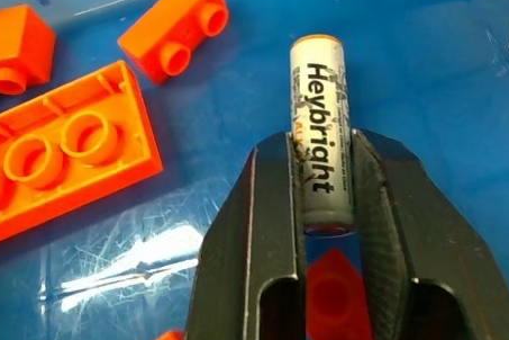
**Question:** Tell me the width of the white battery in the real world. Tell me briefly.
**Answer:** About 13 mm across.

